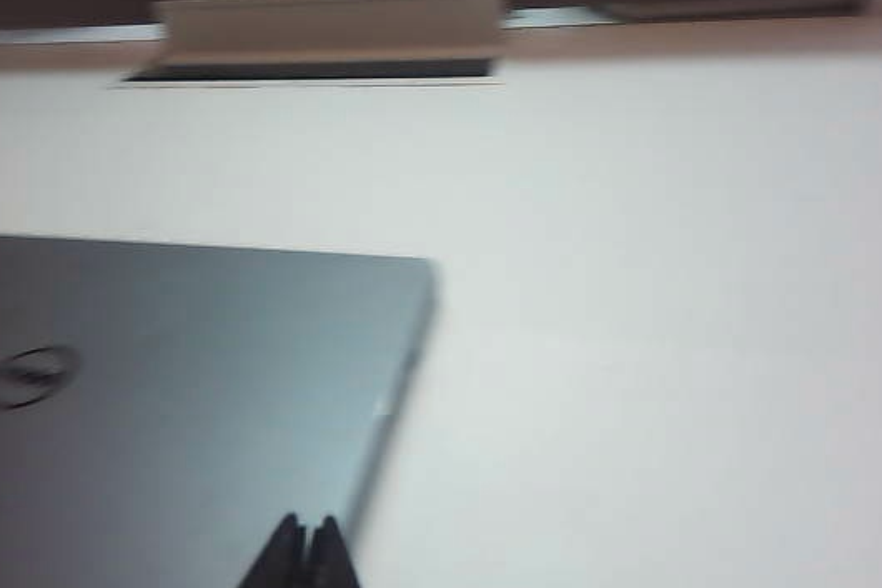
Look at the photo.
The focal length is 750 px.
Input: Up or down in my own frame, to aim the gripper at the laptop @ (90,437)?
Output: Shift down.
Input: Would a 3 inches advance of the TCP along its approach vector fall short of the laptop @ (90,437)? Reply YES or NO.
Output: YES.
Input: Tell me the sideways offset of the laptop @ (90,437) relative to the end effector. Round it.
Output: 11 centimetres left, roughly.
